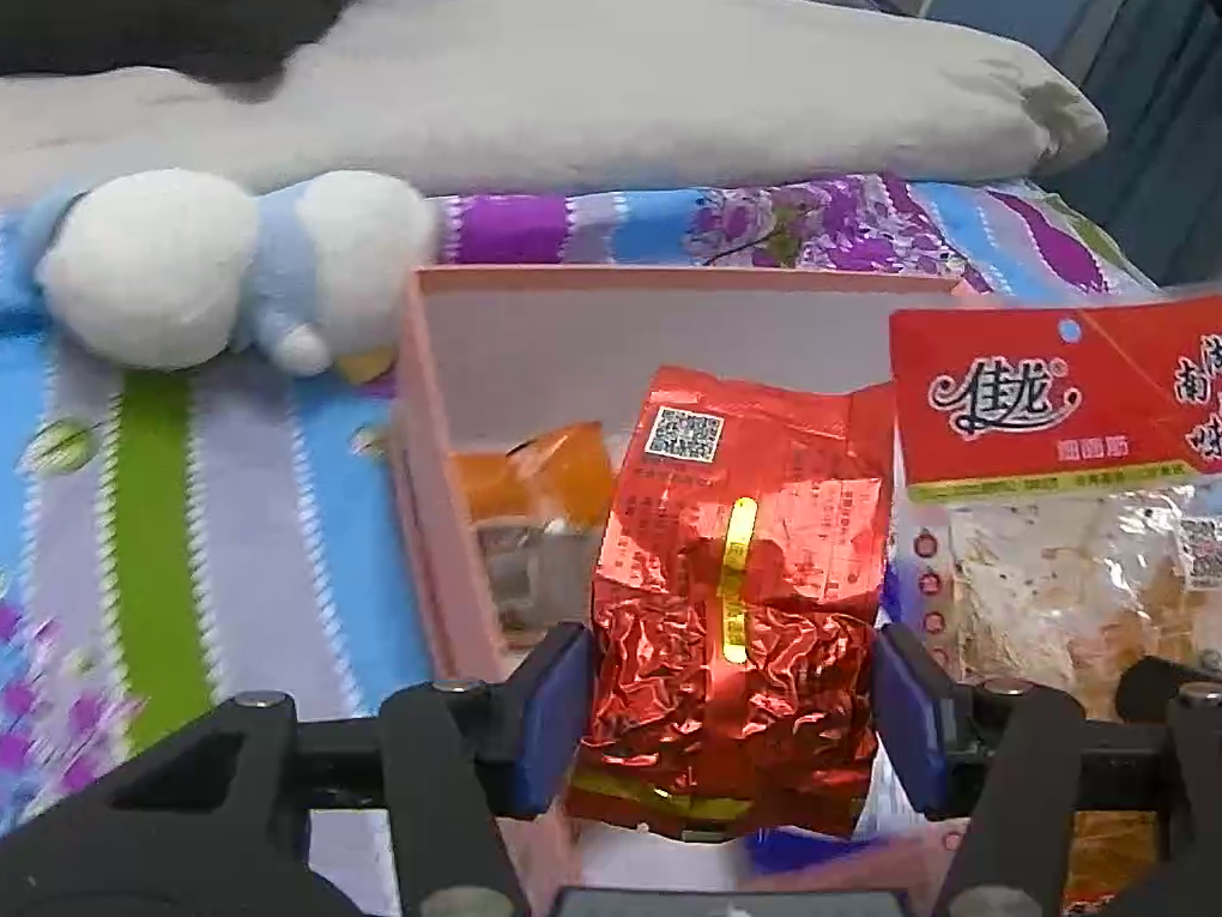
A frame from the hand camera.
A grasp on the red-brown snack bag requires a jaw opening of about 50 mm.
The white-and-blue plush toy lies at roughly 381 mm from the camera.
